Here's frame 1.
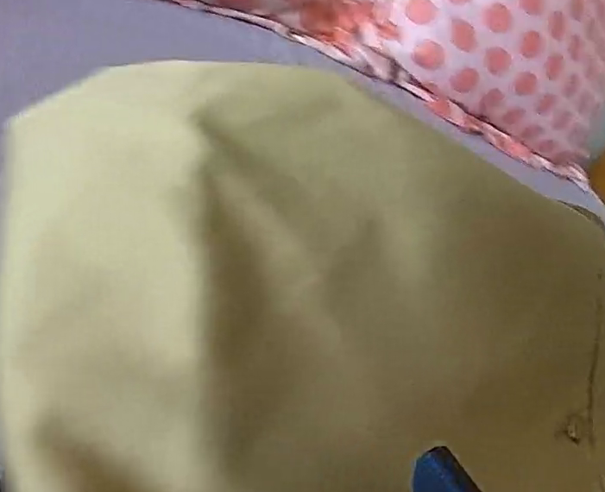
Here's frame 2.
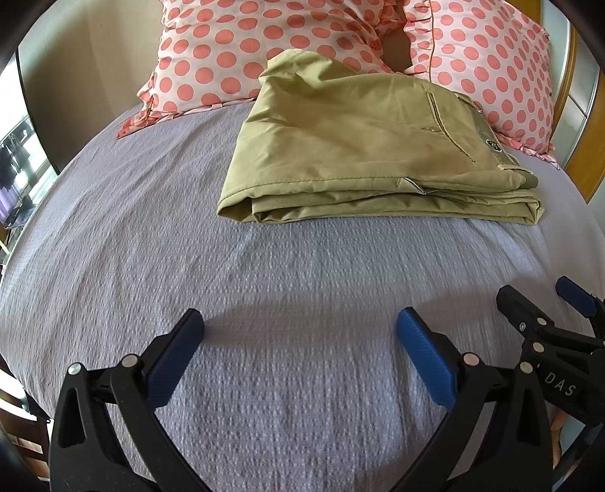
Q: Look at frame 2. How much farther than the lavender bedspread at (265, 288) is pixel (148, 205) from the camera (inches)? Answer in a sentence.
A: The camera's distance to pixel (148, 205) is greater than its distance to the lavender bedspread at (265, 288) by 1.6 inches.
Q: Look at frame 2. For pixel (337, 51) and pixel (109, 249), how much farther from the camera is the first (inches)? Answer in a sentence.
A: The range offset of pixel (337, 51) beyond pixel (109, 249) is 4.8 inches.
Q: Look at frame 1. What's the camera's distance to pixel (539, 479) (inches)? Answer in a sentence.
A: Looking through the camera, pixel (539, 479) is about 7.0 inches away.
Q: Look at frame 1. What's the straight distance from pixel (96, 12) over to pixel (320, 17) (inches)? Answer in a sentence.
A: Between pixel (96, 12) and pixel (320, 17), the distance is 8.0 inches.
